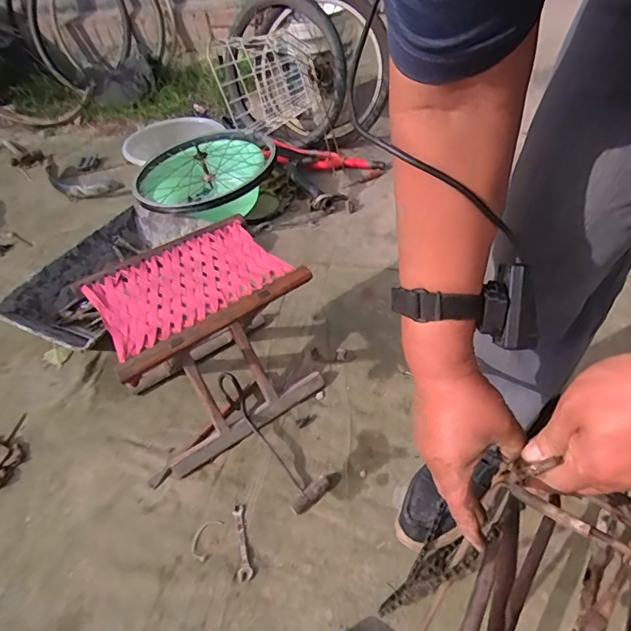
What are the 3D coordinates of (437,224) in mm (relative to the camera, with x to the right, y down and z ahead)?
(90, -67, 348)

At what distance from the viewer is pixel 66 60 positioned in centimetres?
179.5

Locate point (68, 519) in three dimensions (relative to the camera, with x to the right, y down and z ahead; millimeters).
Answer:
(-418, 345, 797)

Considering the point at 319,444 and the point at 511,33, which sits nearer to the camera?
the point at 511,33

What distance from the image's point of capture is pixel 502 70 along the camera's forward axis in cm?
29.7

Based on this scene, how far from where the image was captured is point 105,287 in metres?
0.760

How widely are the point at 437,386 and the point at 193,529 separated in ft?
1.843

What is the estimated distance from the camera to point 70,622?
682 mm

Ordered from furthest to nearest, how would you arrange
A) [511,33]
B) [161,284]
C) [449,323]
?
[161,284] → [449,323] → [511,33]

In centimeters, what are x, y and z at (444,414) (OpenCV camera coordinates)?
(10.7, 8.2, 38.9)

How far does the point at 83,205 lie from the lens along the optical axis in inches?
60.26

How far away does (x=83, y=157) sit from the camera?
173.8cm

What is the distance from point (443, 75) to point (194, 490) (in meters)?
0.743

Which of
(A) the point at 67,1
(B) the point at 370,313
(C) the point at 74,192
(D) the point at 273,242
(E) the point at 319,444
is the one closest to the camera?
(E) the point at 319,444

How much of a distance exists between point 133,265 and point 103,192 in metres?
0.900

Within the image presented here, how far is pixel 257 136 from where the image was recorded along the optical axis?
4.496 feet

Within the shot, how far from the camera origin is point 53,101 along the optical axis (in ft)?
6.025

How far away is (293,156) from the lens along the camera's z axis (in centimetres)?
143.3

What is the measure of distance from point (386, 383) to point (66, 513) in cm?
61.3

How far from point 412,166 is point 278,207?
1.104m

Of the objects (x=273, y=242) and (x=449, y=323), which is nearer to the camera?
(x=449, y=323)

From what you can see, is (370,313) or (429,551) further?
(370,313)

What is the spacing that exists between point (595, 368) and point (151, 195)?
1.195m
